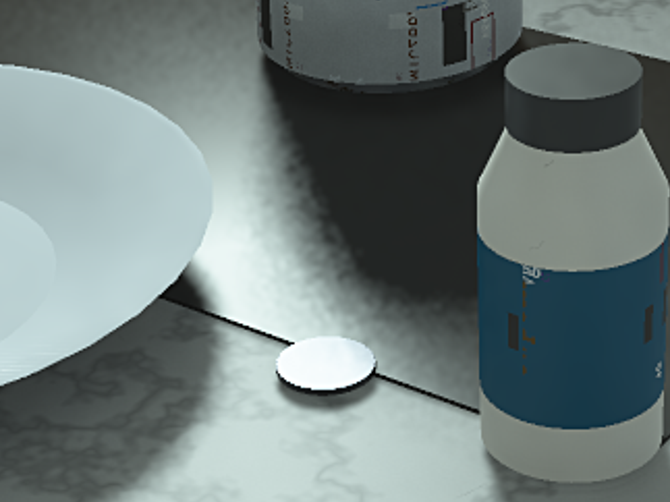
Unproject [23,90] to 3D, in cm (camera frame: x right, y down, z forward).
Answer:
(-9.6, -5.0, 69.1)

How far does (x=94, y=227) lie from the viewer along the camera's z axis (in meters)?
0.636

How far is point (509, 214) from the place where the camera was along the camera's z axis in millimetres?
507

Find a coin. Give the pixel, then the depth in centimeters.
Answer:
(326, 366), 57.9 centimeters

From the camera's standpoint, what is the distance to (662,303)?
1.720 feet

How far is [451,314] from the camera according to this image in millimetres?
603

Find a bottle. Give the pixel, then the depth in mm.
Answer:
[573,270], 506 mm

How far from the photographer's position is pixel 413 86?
721mm

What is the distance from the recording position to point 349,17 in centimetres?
70.7

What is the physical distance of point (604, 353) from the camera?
517 millimetres

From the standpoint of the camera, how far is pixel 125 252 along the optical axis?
2.016 ft

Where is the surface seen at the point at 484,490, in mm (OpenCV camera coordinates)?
(35, 56, 534)
